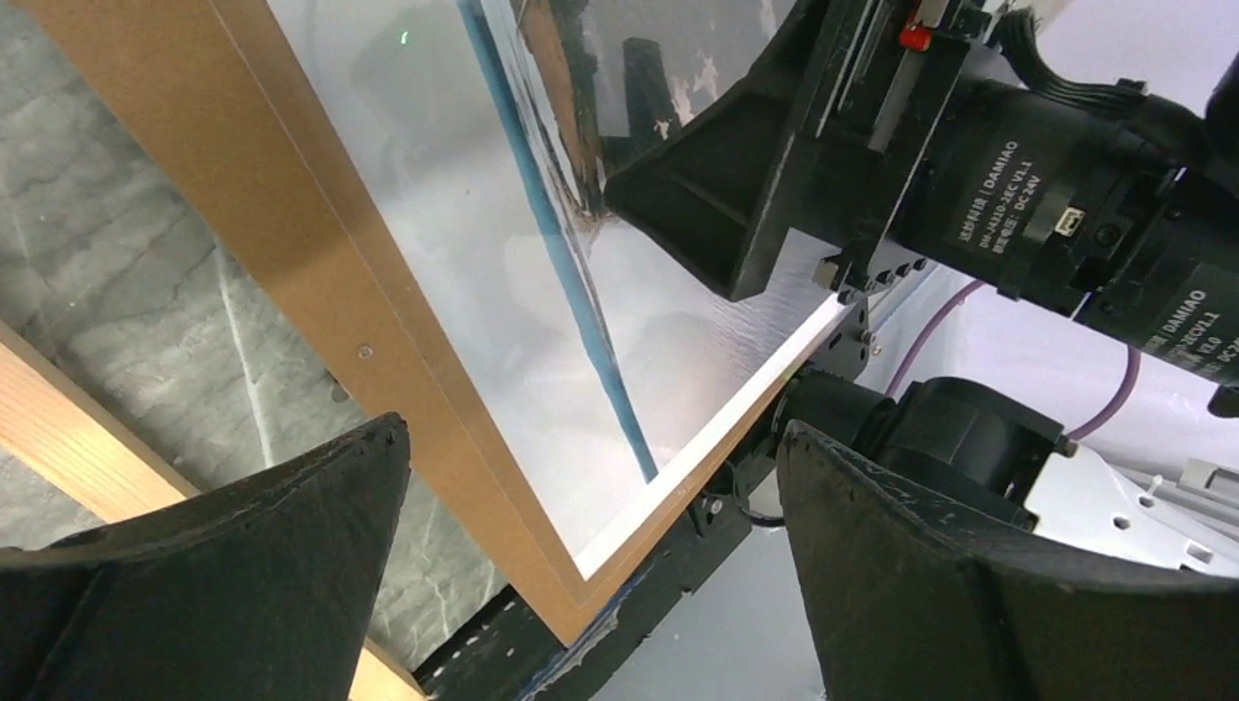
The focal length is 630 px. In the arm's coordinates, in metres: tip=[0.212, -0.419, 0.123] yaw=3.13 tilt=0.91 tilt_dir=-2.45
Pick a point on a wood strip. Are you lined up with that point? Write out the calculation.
Wood strip: at (62, 434)
Spot straight below the gripper: (397, 333)
Gap right in the image: about -0.092 m
Gap up in the image: about -0.003 m
Image right, in the arm's axes = (cos(yaw), sin(yaw)) = (cos(3.13), sin(3.13)) = (-1.000, 0.012)
Image up, in the arm's axes = (-sin(yaw), cos(yaw)) = (-0.012, -1.000)
Move = gap right * image right + gap up * image up = -0.092 * (-1.000, 0.012) + (-0.003) * (-0.012, -1.000) = (0.092, 0.002) m
Goal = tip + move = (0.212, -0.419) + (0.092, 0.002) = (0.304, -0.417) m
Length of the move = sqrt(0.092^2 + 0.002^2) = 0.092 m
Lined up (within 0.02 m)? 0.092 >= 0.02, so no
